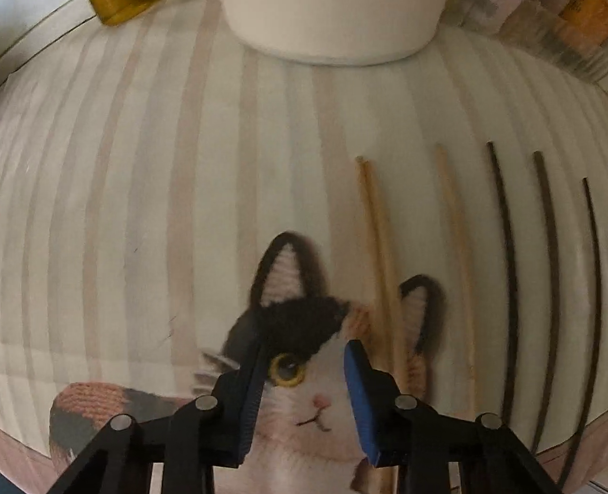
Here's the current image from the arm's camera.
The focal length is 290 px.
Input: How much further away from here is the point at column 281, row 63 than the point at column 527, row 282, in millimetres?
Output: Roughly 30 mm.
